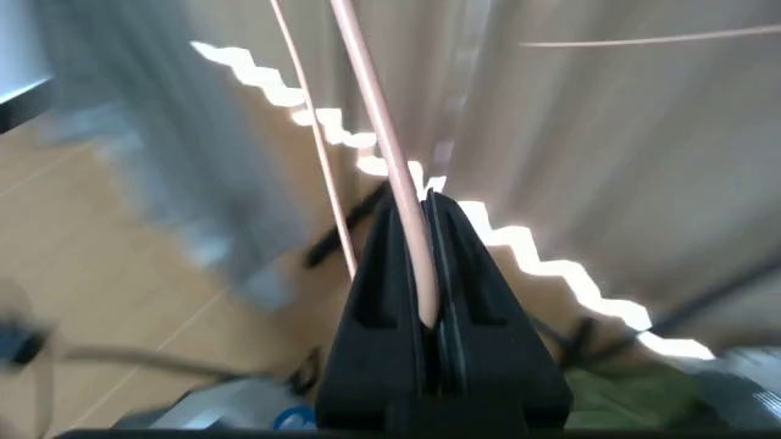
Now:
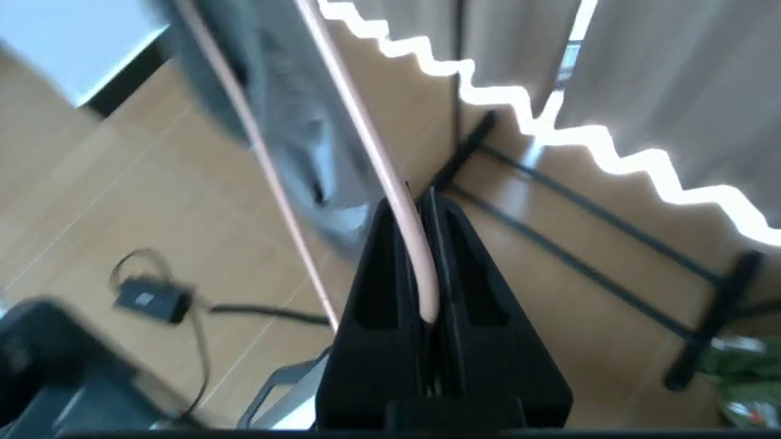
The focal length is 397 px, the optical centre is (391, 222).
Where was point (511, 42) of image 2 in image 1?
[405, 123]
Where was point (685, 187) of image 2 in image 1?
[542, 259]
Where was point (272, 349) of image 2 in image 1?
[133, 397]
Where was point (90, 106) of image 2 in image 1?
out of view
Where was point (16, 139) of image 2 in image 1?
out of view
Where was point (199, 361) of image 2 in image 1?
[38, 411]
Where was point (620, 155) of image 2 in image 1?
[493, 228]
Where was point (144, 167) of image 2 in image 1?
[24, 193]
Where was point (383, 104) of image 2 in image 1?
[292, 162]
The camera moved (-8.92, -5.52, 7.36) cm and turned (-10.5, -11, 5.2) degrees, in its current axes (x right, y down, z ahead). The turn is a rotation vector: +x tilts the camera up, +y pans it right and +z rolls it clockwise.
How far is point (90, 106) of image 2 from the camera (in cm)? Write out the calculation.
Match in image 1: out of view, so can't triangulate
Depth ≈ 138.5 cm
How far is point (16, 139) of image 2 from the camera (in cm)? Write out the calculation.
Match in image 1: out of view, so can't triangulate
Depth ≈ 150.6 cm
